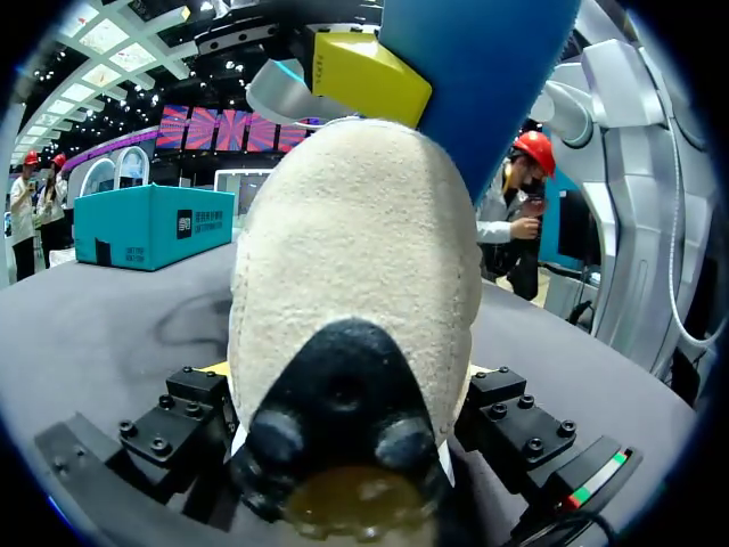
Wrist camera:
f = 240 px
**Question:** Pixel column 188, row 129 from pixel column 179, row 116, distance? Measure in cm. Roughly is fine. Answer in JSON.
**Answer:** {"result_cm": 56}

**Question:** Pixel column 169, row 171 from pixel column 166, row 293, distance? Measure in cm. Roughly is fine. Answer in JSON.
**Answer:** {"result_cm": 682}

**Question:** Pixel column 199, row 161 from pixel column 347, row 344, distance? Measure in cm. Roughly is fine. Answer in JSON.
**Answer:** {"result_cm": 679}

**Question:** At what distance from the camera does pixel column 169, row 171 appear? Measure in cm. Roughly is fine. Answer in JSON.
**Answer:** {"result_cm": 444}

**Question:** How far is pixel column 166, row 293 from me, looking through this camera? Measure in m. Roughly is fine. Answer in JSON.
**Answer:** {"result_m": 0.22}

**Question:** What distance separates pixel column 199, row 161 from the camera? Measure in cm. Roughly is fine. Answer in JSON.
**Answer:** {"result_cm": 472}

